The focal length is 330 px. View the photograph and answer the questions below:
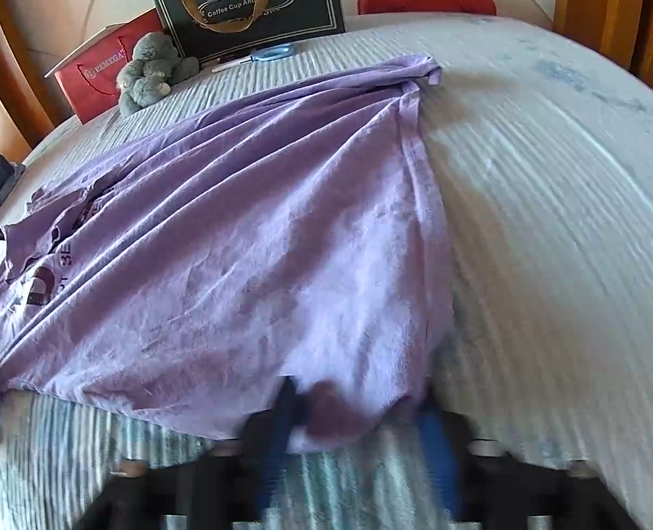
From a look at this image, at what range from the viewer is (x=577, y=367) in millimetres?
109

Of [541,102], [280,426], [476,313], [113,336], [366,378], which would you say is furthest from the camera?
[541,102]

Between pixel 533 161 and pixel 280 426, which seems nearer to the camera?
pixel 280 426

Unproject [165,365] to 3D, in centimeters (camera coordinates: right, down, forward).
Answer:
(-7.9, 4.6, 14.3)

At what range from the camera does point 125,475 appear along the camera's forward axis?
0.205 ft

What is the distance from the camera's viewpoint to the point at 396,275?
0.133 metres

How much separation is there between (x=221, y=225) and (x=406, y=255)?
11.2cm

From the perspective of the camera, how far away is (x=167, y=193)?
226 mm

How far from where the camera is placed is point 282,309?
5.90 inches

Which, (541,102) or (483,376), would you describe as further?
(541,102)

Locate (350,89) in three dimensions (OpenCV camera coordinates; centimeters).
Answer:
(1.7, -14.7, 25.0)

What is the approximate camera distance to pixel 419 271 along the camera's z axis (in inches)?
5.34

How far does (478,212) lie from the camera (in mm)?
168

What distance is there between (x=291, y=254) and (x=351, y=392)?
7.6 centimetres

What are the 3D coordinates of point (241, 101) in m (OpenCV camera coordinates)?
(-0.078, -0.146, 0.265)

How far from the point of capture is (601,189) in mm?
162

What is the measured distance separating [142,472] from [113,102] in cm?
68.2

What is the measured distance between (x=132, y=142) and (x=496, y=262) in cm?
37.0

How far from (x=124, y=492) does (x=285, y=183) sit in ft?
0.598

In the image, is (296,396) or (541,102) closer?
(296,396)

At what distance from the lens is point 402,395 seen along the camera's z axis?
0.107 m

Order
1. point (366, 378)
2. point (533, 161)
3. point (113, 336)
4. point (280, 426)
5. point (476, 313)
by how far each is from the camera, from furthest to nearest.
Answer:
point (533, 161) → point (113, 336) → point (476, 313) → point (366, 378) → point (280, 426)

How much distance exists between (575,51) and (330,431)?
1.994 ft
